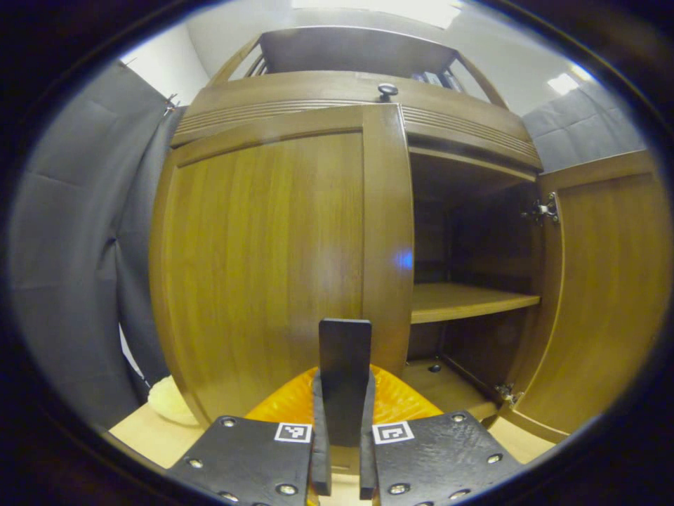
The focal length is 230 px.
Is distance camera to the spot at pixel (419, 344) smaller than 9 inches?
nope
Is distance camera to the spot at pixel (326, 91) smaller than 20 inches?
yep
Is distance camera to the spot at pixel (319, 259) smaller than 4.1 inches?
nope
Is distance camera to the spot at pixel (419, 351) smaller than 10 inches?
nope
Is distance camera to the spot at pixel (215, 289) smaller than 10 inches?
yep
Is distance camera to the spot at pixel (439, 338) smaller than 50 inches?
yep
